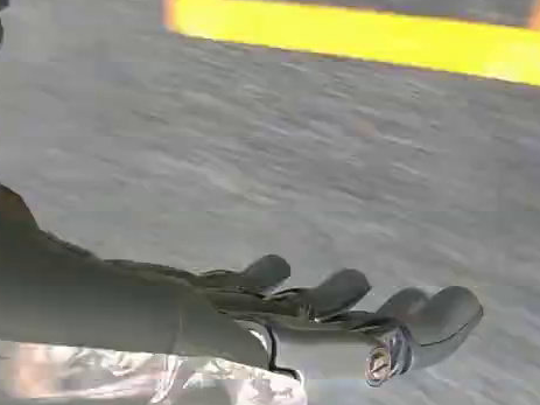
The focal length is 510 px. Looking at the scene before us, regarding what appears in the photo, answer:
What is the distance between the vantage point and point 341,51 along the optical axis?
63.2 cm

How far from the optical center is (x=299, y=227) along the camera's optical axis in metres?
0.73

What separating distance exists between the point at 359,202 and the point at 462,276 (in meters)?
0.17

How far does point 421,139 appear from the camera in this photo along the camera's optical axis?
2.047ft

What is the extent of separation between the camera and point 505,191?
23.74 inches

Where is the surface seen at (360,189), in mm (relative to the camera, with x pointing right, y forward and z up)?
(124, 676, 18)

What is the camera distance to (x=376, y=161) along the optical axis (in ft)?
2.15

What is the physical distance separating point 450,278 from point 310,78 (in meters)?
0.33

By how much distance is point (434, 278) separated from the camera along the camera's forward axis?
26.57 inches

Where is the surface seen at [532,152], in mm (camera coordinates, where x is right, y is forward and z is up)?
(317, 576, 60)

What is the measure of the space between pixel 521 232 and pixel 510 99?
6.70 inches

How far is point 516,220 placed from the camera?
1.994 feet

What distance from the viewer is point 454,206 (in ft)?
2.08

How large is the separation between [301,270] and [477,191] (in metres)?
0.28

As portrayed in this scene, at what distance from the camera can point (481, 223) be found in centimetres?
62.7

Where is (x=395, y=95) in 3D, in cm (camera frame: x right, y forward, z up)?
(16.0, 62.0, 13.6)
